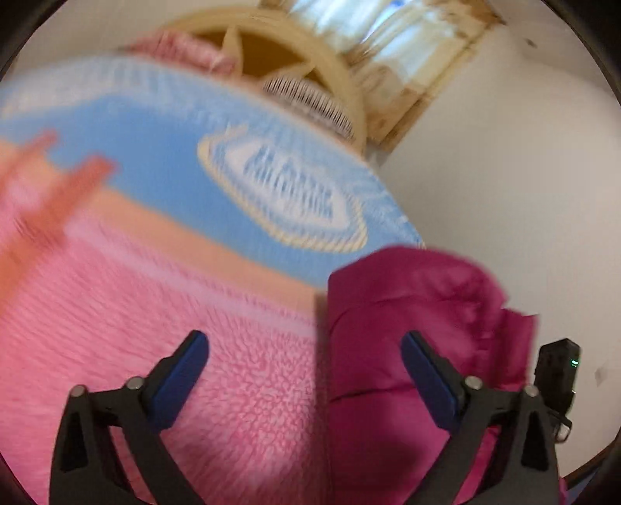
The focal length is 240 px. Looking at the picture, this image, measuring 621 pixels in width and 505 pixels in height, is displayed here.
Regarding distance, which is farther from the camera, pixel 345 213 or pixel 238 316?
pixel 345 213

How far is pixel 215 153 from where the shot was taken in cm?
31.7

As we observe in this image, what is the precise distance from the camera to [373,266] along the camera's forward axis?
0.197m

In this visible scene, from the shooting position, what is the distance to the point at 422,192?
1.736m

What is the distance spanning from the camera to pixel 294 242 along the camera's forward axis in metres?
0.288

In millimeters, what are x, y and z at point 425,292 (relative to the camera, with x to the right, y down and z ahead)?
(99, 22, 173)

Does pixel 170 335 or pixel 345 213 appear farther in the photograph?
pixel 345 213

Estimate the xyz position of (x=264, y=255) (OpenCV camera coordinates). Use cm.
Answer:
(-4.0, -0.9, 24.0)

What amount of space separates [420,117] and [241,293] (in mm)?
1920

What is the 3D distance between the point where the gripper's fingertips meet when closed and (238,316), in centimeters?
6.6

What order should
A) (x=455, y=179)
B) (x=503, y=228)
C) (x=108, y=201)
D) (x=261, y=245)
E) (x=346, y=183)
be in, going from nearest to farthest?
1. (x=108, y=201)
2. (x=261, y=245)
3. (x=346, y=183)
4. (x=503, y=228)
5. (x=455, y=179)

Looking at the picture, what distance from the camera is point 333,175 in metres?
0.582

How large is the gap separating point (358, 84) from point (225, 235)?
163.9 cm

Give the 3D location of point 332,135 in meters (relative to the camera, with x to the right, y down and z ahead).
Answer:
(0.152, -0.679, 1.106)

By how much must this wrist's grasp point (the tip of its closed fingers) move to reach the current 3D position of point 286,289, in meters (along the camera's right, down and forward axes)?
(-0.016, -0.011, 0.094)

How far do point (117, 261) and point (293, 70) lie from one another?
1.587 m

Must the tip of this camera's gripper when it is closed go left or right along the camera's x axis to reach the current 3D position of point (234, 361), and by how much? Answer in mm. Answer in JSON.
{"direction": "left", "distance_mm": 46}

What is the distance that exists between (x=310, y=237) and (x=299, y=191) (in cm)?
11.9

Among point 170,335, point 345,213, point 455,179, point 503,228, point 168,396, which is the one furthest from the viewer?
point 455,179

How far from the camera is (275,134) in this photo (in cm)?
55.6

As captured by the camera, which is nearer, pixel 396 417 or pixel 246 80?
pixel 396 417

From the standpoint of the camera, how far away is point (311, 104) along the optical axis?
1.090 meters

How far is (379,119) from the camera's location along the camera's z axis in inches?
55.17

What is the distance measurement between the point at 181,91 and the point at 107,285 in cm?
58.2

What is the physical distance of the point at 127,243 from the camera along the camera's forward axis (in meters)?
0.150

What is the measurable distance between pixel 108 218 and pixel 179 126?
10.12 inches

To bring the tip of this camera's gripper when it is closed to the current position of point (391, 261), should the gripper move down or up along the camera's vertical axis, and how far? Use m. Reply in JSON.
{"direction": "up", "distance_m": 0.038}
